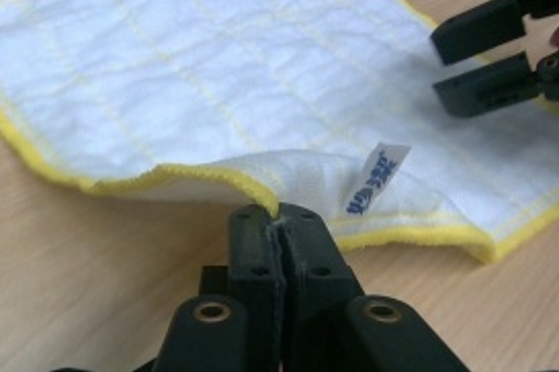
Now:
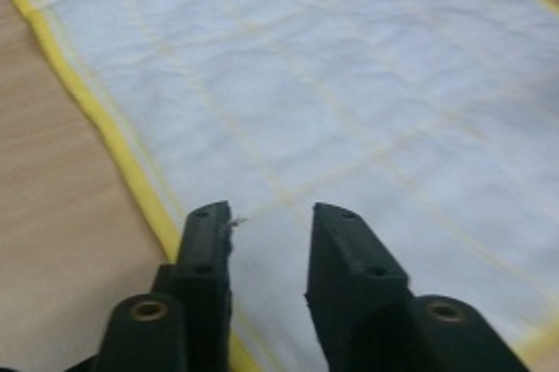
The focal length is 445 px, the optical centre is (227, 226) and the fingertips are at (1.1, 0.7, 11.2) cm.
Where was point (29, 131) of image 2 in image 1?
out of view
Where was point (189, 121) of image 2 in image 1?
[103, 147]
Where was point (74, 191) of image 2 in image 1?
out of view
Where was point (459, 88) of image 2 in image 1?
[351, 105]
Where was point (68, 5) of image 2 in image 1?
out of view
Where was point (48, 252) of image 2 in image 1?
out of view
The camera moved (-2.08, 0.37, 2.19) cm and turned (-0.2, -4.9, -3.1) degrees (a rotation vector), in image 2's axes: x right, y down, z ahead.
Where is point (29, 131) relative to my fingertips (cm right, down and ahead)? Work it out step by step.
Match in image 1: out of view, so can't triangulate
Depth by eye ≈ 17.1 cm
Right of the camera = (x - centre x) · depth / focal length = (29 - 227) · 17.1 / 445 = -7.6 cm
Down from the camera = (y - centre y) · depth / focal length = (131 - 226) · 17.1 / 445 = -3.7 cm
Offset = (right, down, depth) - fingertips = (-7.6, -3.7, 17.1) - (1.1, 0.7, 11.2) = (-8.7, -4.4, 5.9) cm
Is that point where the fingertips would close? no
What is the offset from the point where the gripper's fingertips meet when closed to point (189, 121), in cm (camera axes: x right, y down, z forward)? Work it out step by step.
Match in image 1: (103, 147)
Lens distortion: small
With the camera's turn undone = (103, 147) rotated by (0.2, 4.9, 3.1) degrees = (147, 141)
Disparity in x = 147 - 189 = -42 px
Pixels from centre = 147 - 227 = -80 px
Depth = (focal length · move right - pixels from centre · move ahead) / disparity = (445 · (-2.08) - (-80) · 2.19) / (-42) = (-925.6 - (-175.2)) / (-42) = -750.4 / (-42) = 17.9 cm
Right of the camera = (x - centre x) · depth / focal length = (189 - 227) · 17.9 / 445 = -1.5 cm
Down from the camera = (y - centre y) · depth / focal length = (121 - 226) · 17.9 / 445 = -4.2 cm
Offset = (right, down, depth) - fingertips = (-1.5, -4.2, 17.9) - (1.1, 0.7, 11.2) = (-2.6, -4.9, 6.7) cm
Is that point where the fingertips would close? no
